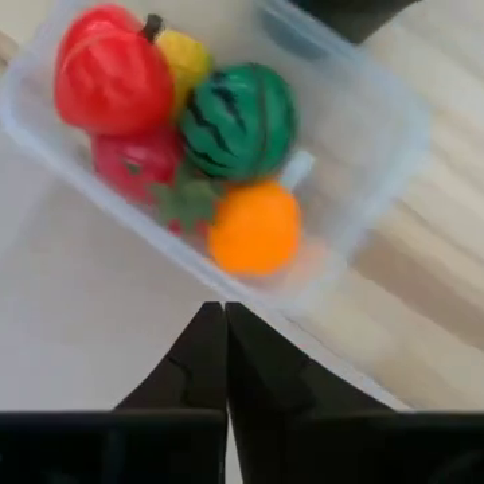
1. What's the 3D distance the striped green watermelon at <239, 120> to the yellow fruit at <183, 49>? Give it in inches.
roughly 2.8 in
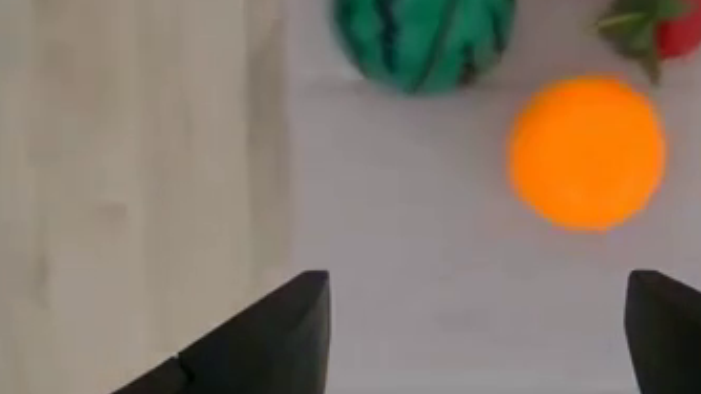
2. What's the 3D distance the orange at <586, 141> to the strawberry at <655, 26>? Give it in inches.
roughly 1.8 in
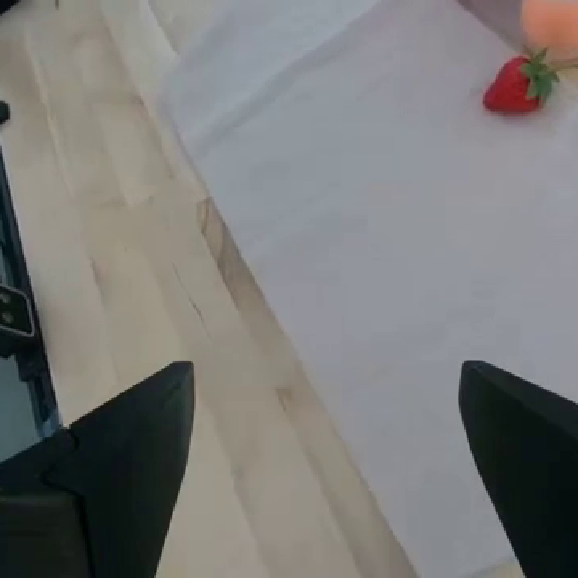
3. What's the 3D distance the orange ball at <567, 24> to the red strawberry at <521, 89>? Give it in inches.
roughly 1.6 in
